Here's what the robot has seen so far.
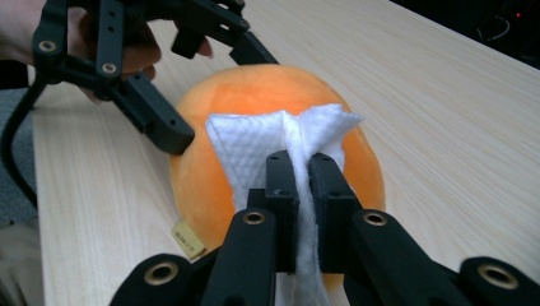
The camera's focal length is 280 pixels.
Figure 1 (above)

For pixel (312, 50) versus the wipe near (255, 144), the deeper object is pixel (312, 50).
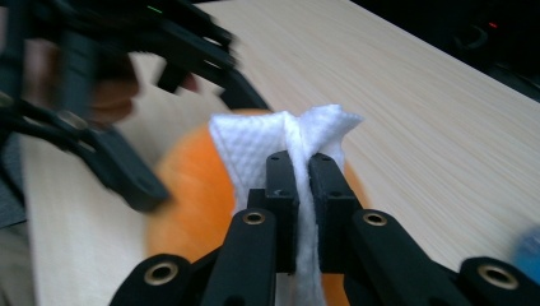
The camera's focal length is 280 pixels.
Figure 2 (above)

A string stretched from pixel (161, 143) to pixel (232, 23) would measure 28.8 centimeters.
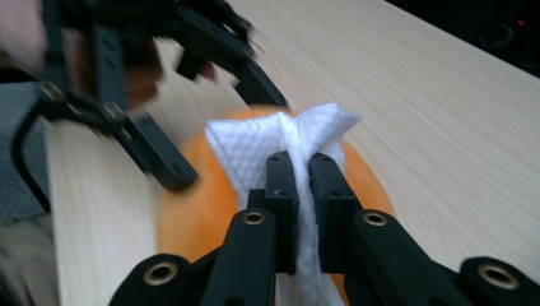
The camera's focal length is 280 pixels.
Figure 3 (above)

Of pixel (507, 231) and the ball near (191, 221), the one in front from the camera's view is the ball near (191, 221).
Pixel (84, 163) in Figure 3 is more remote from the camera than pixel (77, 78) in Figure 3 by 11.4 centimeters.
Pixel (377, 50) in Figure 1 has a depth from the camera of 40.2 centimeters.
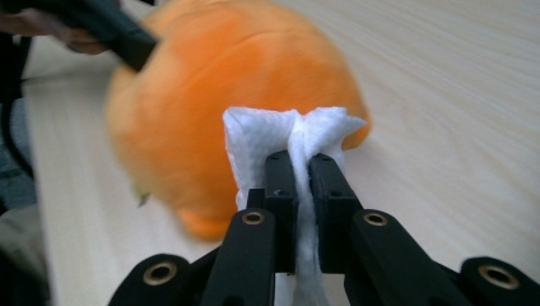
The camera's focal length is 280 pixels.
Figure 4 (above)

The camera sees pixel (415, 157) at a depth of 18.0 centimeters.
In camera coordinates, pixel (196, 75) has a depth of 11.5 centimeters.
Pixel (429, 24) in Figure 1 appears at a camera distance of 47.5 centimeters.
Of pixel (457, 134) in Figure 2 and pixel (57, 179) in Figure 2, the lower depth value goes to pixel (57, 179) in Figure 2.
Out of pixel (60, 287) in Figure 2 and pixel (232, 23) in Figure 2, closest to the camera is pixel (60, 287) in Figure 2.
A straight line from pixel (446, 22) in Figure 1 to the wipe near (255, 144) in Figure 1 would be 159.6 centimeters long.
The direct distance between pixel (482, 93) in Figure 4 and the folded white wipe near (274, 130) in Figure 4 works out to 19.8 centimeters.
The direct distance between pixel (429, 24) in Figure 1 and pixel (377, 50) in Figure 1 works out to 15.8 centimeters.
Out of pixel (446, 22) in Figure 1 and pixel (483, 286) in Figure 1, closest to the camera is pixel (483, 286) in Figure 1.
